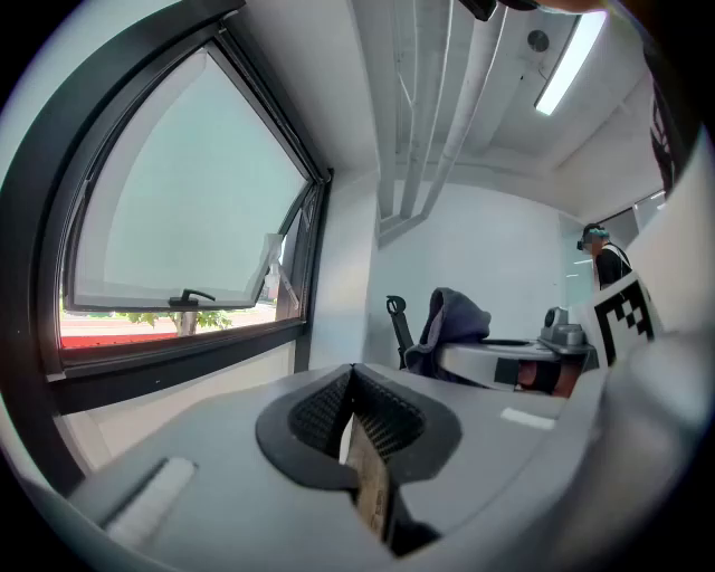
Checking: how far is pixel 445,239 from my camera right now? Around 5.8 feet.
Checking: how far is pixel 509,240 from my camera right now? Around 5.2 feet.
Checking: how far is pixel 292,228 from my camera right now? Around 2.9 feet.
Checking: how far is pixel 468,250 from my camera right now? Around 5.5 feet.
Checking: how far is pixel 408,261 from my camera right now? Around 6.1 feet.
